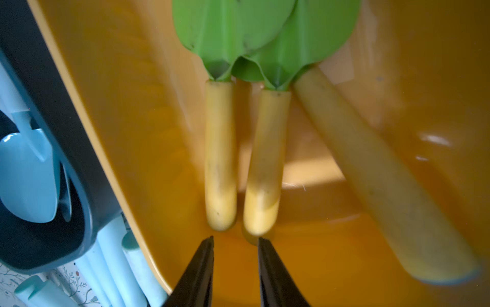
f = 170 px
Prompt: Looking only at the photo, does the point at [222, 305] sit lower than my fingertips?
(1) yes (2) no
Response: 1

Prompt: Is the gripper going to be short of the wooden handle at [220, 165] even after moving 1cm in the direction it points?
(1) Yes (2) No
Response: 1

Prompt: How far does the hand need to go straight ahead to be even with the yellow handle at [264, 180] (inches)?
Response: 0.9in

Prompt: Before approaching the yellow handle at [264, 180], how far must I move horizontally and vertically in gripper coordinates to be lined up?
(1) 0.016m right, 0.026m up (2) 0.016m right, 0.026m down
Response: 1

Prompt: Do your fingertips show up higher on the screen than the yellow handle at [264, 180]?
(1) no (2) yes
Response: 1

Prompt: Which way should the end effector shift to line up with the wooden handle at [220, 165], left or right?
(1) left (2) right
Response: 1

